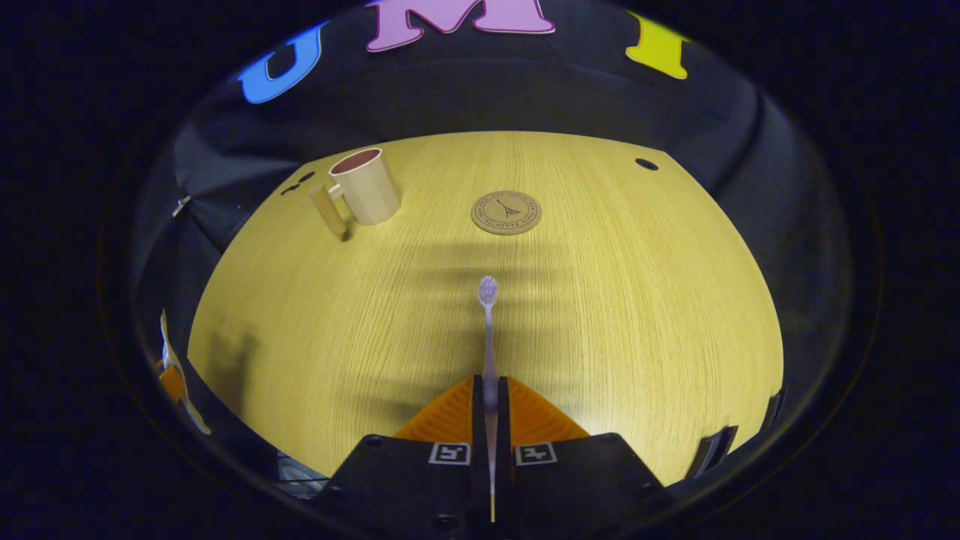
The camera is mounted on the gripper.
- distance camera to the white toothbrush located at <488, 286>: 18.4 centimeters.
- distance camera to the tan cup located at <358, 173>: 23.9 centimeters.
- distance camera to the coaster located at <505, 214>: 29.4 centimeters.
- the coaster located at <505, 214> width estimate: 8.9 centimeters.
